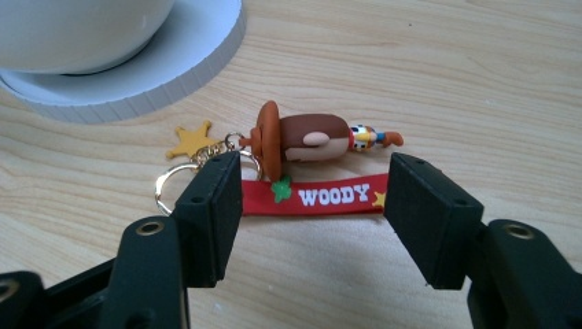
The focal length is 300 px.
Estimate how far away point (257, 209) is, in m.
0.14
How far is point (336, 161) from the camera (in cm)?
15.4
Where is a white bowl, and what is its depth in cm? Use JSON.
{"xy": [73, 37], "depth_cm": 13.3}
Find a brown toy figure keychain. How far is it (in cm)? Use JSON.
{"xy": [304, 137], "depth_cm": 12.6}
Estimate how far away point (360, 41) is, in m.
0.20
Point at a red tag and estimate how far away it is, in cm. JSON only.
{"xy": [354, 195], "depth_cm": 13.7}
